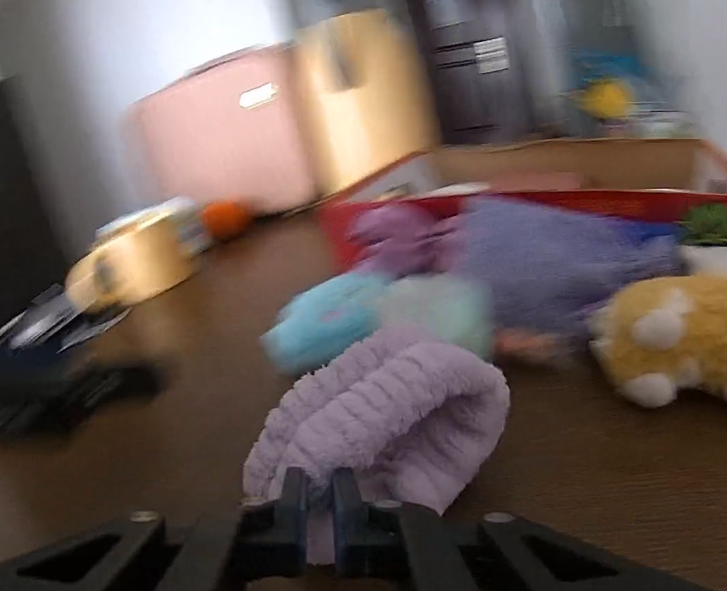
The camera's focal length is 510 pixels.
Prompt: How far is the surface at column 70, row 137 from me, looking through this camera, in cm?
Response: 346 cm.

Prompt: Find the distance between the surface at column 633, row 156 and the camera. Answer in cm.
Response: 45 cm.

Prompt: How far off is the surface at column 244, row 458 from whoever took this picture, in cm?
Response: 24 cm.

